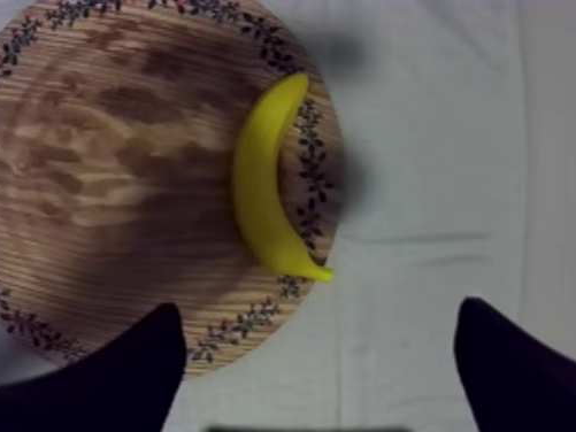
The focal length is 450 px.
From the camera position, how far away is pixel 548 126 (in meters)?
0.370

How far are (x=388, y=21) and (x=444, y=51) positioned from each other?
0.059 meters

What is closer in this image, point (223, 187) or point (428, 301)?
point (223, 187)

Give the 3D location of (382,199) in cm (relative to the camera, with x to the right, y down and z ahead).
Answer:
(7.6, -1.3, 35.4)

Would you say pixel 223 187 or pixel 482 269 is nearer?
pixel 223 187

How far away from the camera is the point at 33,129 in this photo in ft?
0.918

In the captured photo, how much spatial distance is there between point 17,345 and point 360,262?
28.5 cm

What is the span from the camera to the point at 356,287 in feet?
1.176

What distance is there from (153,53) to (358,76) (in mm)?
158

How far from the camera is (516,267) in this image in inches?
15.73

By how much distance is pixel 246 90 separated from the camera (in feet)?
1.032

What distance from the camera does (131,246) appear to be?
308 millimetres

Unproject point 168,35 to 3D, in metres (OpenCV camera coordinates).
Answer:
(-0.088, -0.129, 0.295)

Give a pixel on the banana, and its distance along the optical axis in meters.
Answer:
(266, 184), 0.296 meters

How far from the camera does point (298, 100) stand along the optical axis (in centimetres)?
29.7

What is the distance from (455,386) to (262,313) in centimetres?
22.1

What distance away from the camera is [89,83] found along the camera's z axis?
28.7 cm
